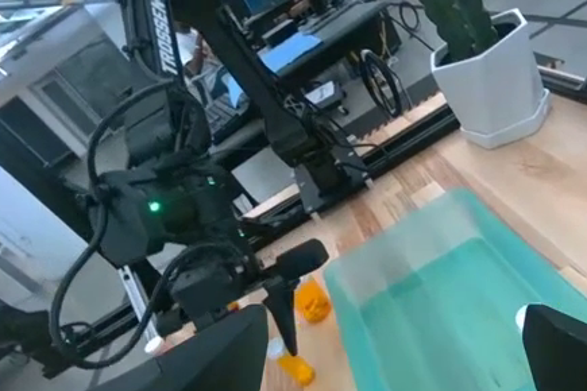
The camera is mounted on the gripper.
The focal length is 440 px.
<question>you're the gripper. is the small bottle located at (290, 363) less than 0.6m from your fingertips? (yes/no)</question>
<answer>Yes</answer>
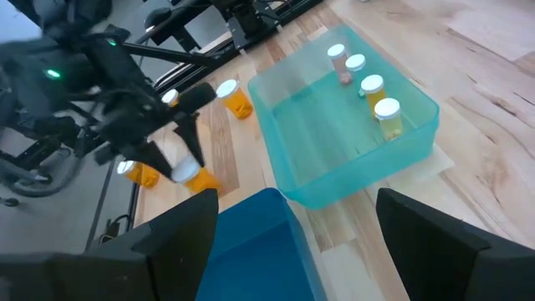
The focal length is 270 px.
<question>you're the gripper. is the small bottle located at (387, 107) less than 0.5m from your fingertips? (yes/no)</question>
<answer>Yes</answer>
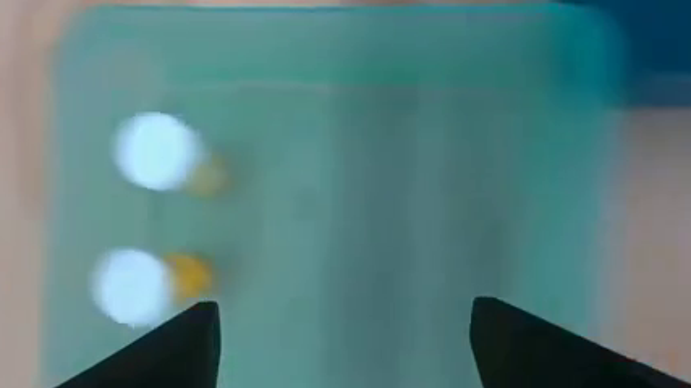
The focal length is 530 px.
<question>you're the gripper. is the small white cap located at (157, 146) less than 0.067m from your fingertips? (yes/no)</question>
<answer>No</answer>
